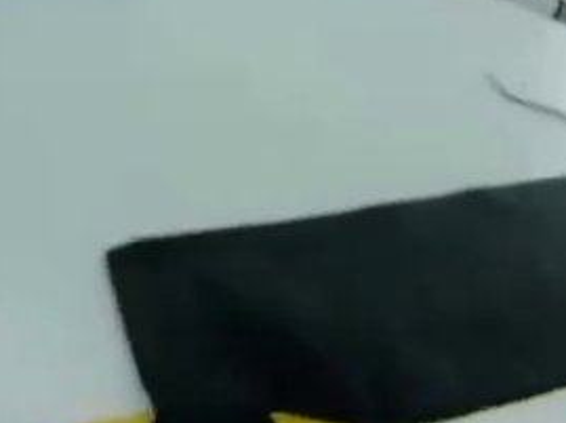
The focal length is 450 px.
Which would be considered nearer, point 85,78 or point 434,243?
point 434,243

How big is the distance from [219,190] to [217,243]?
34 mm

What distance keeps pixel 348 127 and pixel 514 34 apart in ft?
1.599

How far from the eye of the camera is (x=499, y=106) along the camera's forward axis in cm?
33.1

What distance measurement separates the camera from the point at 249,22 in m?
0.381

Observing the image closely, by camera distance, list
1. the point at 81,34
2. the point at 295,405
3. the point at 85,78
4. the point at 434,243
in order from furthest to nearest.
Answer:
the point at 81,34
the point at 85,78
the point at 434,243
the point at 295,405

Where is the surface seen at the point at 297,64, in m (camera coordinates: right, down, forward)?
(0.013, -0.108, 0.317)

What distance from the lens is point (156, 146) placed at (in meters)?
0.216

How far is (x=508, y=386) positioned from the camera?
0.142m

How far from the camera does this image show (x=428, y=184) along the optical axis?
22.8 centimetres

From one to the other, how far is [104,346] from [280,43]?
0.288 m

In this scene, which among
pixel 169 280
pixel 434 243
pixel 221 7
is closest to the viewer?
pixel 169 280

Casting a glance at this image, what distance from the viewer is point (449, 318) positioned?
0.160 meters

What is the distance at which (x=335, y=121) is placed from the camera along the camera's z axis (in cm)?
26.0

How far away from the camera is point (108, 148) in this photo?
0.210 metres

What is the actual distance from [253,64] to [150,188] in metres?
0.153

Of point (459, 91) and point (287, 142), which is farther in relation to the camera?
point (459, 91)

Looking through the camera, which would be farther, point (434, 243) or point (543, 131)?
point (543, 131)

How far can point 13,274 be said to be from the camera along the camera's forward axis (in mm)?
144

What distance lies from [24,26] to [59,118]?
19.8 centimetres

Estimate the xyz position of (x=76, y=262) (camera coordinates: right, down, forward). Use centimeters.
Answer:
(-7.7, 1.9, 15.4)

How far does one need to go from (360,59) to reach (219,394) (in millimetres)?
291

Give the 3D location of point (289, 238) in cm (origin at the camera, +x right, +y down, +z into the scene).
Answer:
(0.3, 1.1, 17.9)
